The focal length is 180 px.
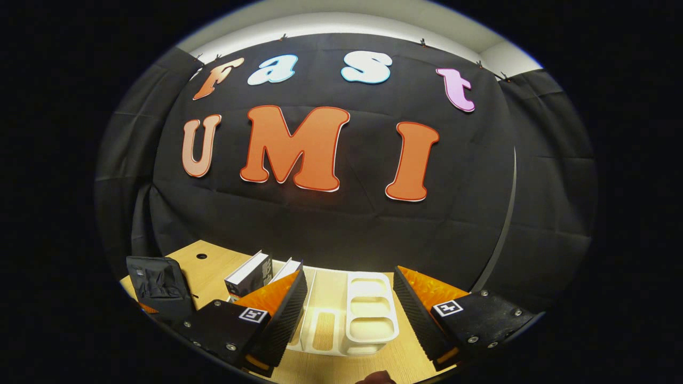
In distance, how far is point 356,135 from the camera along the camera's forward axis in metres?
0.505

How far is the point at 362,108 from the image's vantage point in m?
0.491

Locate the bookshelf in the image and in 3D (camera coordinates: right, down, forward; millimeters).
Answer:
[368,315], at (50, 258, 254)

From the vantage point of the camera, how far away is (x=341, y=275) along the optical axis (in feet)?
1.287

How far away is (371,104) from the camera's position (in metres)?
0.488

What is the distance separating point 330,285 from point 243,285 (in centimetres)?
24.0

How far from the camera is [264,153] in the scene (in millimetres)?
520

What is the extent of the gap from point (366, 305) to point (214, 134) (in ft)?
2.631

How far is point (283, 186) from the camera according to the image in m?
0.552

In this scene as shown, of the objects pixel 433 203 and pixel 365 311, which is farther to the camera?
pixel 433 203

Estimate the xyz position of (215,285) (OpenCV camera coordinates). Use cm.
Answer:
(-42.9, 33.8, 38.7)

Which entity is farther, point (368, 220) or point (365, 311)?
point (368, 220)

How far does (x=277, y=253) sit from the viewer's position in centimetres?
64.0

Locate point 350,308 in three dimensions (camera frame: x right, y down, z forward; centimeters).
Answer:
(1.6, 25.0, 27.4)

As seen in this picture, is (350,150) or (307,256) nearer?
(350,150)

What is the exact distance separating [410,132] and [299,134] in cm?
36.0

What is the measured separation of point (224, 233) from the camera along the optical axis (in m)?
0.611

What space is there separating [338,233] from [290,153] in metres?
0.345

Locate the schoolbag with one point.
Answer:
(158, 285)
